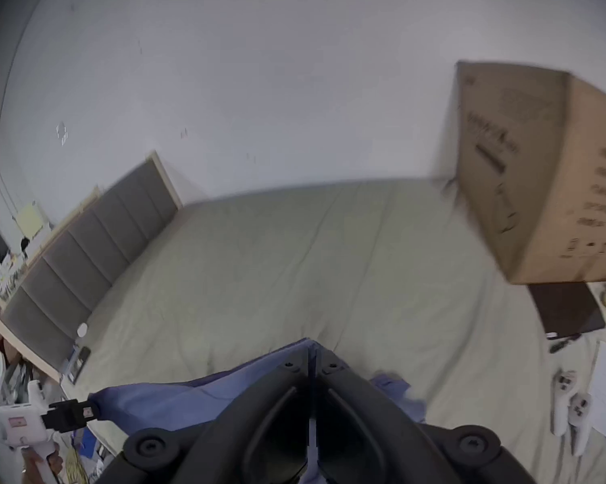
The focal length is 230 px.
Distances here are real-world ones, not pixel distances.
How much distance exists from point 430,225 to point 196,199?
1.23 m

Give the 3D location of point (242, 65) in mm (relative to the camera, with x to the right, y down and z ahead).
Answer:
(-249, -726, 747)

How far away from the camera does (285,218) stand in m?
0.84

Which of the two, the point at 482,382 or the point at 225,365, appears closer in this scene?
the point at 482,382

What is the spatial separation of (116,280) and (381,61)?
143.2 centimetres

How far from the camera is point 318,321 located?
1.573 ft

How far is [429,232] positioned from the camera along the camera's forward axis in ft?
2.01

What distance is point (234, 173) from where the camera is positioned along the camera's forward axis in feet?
3.62

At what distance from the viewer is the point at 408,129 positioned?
78.5cm

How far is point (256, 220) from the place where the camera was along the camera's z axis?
0.88 metres

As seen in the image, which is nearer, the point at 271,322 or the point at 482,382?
the point at 482,382

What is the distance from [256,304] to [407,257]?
0.41 m

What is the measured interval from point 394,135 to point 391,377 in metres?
0.85

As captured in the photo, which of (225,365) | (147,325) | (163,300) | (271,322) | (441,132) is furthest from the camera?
(441,132)

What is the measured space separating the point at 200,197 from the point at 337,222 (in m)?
0.90

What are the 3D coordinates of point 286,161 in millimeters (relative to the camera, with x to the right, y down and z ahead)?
(-74, -368, 1005)

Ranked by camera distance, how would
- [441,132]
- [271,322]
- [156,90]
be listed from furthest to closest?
[156,90]
[441,132]
[271,322]

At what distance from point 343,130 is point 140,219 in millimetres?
1069

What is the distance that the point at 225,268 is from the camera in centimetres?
69.6

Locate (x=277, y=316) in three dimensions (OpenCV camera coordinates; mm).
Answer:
(-61, 173, 513)

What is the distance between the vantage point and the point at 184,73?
2.594 ft

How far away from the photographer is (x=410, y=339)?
39.2 centimetres

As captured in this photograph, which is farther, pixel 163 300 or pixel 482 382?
pixel 163 300
